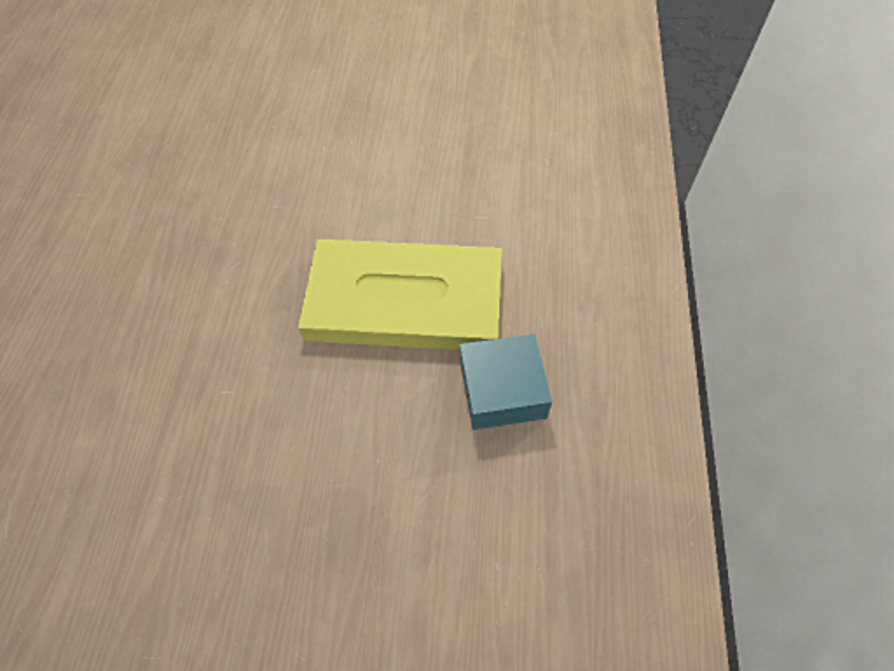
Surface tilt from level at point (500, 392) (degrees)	0°
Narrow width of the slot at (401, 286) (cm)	1.9 cm
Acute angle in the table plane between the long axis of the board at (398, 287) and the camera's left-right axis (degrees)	4°
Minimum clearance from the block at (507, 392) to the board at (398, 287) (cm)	0.4 cm
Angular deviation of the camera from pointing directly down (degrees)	29°
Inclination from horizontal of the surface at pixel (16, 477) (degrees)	0°
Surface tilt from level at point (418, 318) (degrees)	0°
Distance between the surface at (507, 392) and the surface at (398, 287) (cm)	11.2 cm
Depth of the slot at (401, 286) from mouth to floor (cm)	0.3 cm
